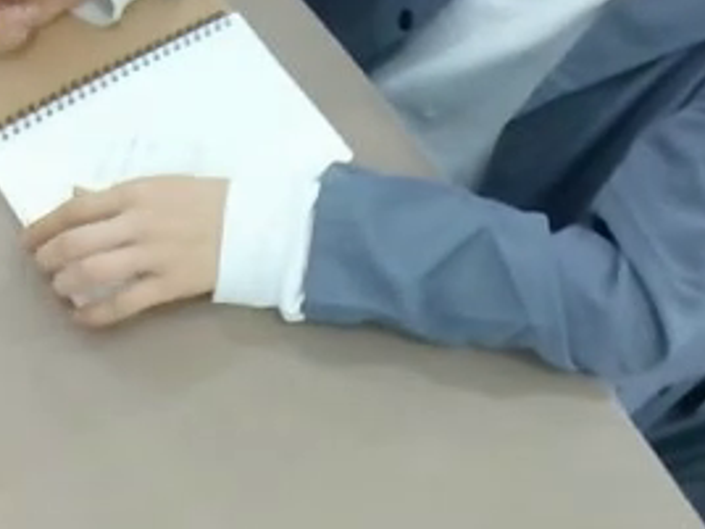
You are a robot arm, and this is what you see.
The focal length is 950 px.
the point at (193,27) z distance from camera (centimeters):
66
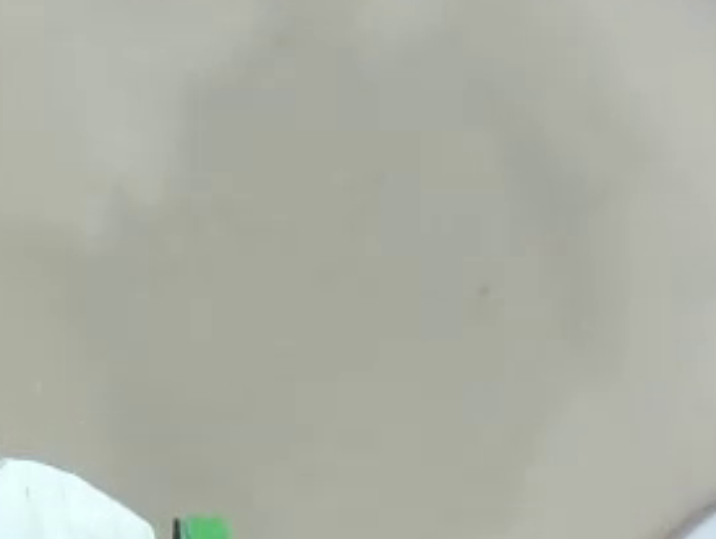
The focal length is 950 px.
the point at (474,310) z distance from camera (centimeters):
27
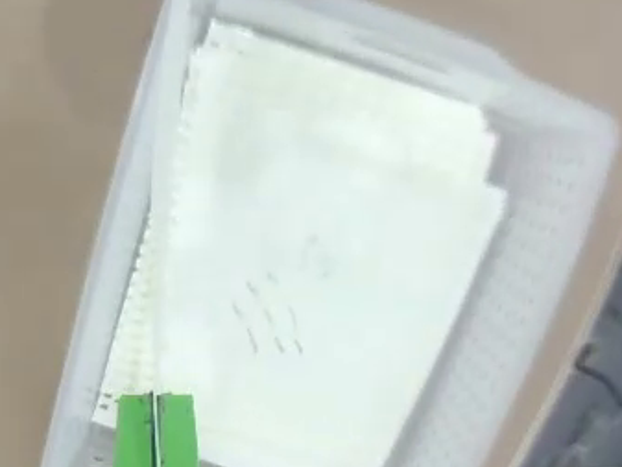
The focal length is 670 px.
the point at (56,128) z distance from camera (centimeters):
35
